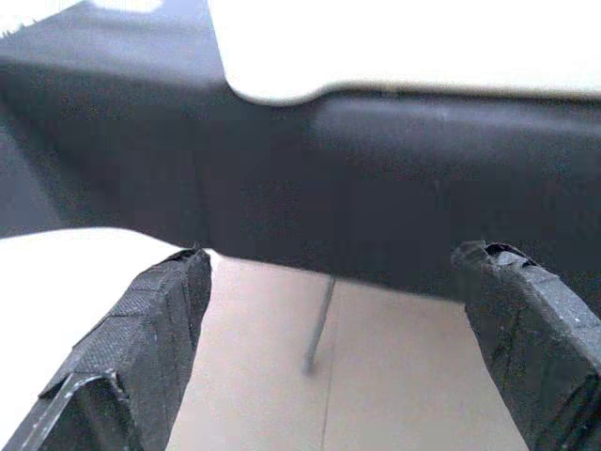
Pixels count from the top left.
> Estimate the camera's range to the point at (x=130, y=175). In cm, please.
About 21.6 cm.
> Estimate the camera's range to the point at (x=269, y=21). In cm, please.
About 14.5 cm.
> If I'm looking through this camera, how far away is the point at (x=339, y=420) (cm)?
About 72.7 cm.
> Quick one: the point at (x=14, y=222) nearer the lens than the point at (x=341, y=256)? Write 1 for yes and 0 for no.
0
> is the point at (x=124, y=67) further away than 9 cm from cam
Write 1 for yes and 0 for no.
1
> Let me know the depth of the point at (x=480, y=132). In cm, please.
About 15.7 cm.
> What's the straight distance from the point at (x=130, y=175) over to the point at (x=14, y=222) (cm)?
About 10.4 cm.
